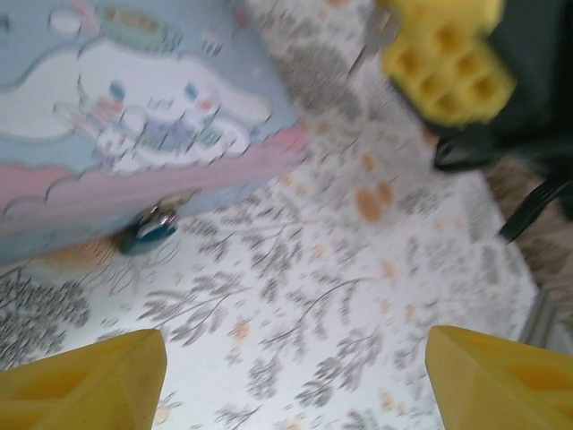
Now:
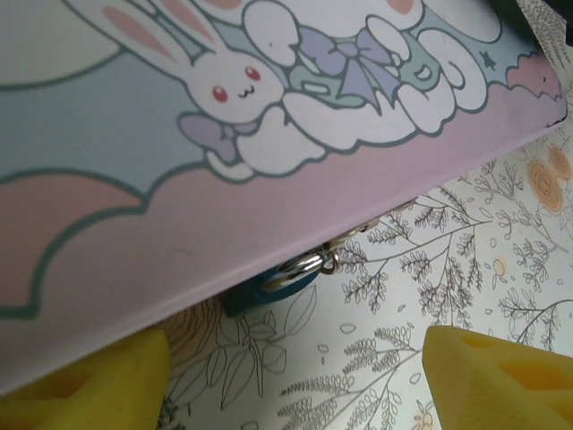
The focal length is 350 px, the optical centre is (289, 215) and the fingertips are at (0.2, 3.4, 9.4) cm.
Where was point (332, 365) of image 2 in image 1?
[184, 285]
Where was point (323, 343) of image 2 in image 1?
[180, 272]
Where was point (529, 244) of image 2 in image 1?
[345, 240]
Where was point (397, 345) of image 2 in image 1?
[230, 282]
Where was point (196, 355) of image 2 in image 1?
[98, 265]
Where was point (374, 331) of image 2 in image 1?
[216, 272]
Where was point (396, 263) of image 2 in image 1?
[238, 237]
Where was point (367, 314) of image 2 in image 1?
[212, 262]
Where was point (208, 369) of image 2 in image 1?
[104, 273]
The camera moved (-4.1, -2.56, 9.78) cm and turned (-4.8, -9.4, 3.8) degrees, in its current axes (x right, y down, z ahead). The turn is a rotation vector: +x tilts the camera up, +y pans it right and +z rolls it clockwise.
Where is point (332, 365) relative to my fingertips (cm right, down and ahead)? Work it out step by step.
Match in image 1: (184, 285)
Lens distortion: small
Without the rotation = (184, 285) rotated by (4.8, 9.4, -3.8) degrees = (249, 258)
Shift in y = 258 - 365 = -107 px
Pixels from centre = 258 - 215 = 43 px
Depth = (focal length * move down - pixels from centre * move ahead) / shift = (350 * (-2.56) - 43 * 9.78) / (-107) = (-896 - 420.54) / (-107) = -1316.54 / (-107) = 12.3 cm
Right of the camera = (x - centre x) * depth / focal length = (332 - 289) * 12.3 / 350 = 1.5 cm
Down from the camera = (y - centre y) * depth / focal length = (365 - 215) * 12.3 / 350 = 5.3 cm
Offset = (right, down, depth) - fingertips = (1.5, 5.3, 12.3) - (0.2, 3.4, 9.4) = (1.3, 1.9, 2.9) cm
Is that point where the fingertips would close? no
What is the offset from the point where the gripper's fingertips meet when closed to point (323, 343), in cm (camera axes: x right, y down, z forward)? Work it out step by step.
Match in image 1: (180, 272)
Lens distortion: small
Without the rotation = (180, 272) rotated by (4.8, 9.4, -3.8) degrees = (244, 246)
Shift in y = 246 - 343 = -97 px
Pixels from centre = 246 - 215 = 31 px
Depth = (focal length * move down - pixels from centre * move ahead) / shift = (350 * (-2.56) - 31 * 9.78) / (-97) = (-896 - 303.18) / (-97) = -1199.18 / (-97) = 12.4 cm
Right of the camera = (x - centre x) * depth / focal length = (323 - 289) * 12.4 / 350 = 1.2 cm
Down from the camera = (y - centre y) * depth / focal length = (343 - 215) * 12.4 / 350 = 4.5 cm
Offset = (right, down, depth) - fingertips = (1.2, 4.5, 12.4) - (0.2, 3.4, 9.4) = (1.0, 1.1, 3.0) cm
Is that point where the fingertips would close? no
